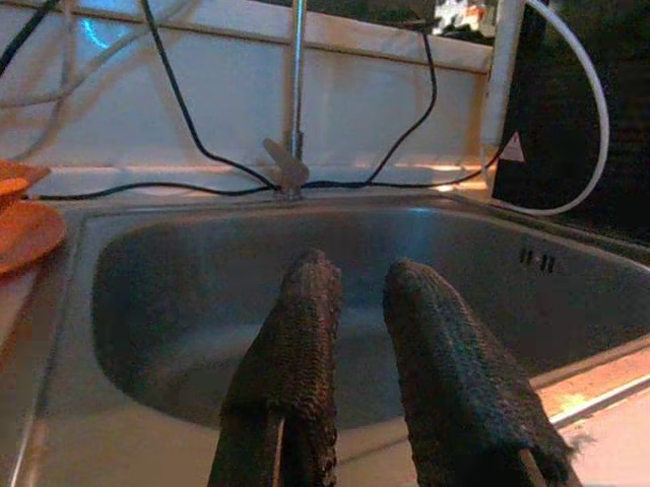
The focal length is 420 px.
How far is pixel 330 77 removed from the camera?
556mm

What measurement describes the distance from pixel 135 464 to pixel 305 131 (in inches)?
19.60

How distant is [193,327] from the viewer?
0.46 m

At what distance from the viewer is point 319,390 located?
0.06m

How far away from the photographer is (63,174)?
45.2 cm

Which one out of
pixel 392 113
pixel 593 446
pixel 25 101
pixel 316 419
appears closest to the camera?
pixel 316 419

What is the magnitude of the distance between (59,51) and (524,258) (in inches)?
22.01

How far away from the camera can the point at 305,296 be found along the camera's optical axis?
80mm

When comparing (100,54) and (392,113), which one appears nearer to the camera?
(100,54)

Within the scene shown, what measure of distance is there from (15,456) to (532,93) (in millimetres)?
623

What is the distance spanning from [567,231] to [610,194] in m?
0.07

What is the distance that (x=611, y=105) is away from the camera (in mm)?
459

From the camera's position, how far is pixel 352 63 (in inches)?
22.15

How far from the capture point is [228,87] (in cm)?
50.0

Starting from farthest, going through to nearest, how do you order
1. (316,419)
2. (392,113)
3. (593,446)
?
1. (392,113)
2. (593,446)
3. (316,419)

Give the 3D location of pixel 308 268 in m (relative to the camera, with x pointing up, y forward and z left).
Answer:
(-0.005, 0.091, 0.004)

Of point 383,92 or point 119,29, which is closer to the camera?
point 119,29

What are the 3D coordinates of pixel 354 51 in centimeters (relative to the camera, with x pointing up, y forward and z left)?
(26.7, 55.2, -4.2)

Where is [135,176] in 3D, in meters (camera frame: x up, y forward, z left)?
(0.086, 0.488, 0.224)

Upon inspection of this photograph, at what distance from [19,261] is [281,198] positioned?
0.31 metres

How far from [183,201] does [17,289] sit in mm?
249

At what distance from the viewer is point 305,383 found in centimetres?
6.2
